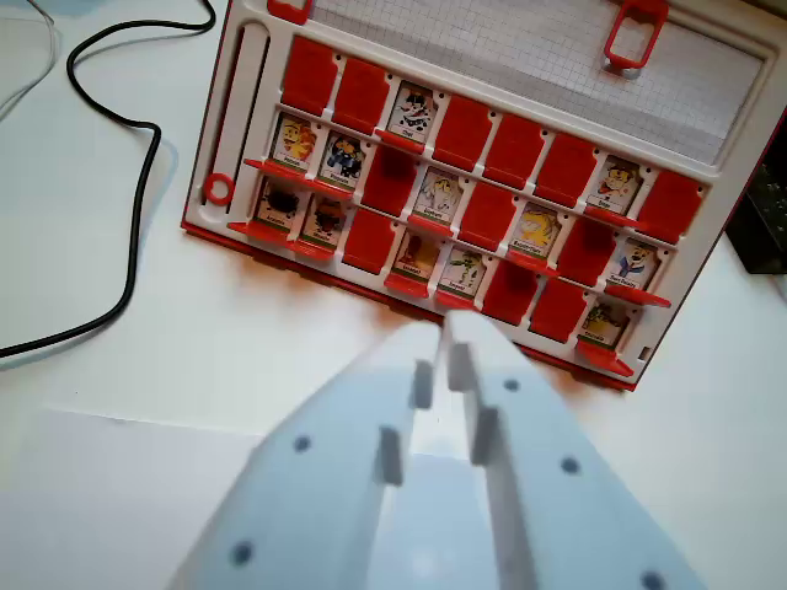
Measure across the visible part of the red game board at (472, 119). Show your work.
Actual size ≈ 30.2 cm
Endpoints: (223, 29), (728, 212)
Apparent size = √((728 - 223)² + (212 - 29)²) = 537 px
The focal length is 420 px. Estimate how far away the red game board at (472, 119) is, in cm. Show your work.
Depth = focal length × actual size / apparent size = 420 × 30.2 / 537 = 23.6 cm
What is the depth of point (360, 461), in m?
0.062
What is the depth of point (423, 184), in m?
0.255
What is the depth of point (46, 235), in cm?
26.1
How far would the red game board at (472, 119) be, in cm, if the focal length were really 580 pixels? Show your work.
Depth = focal length × actual size / apparent size = 580 × 30.2 / 537 = 32.6 cm
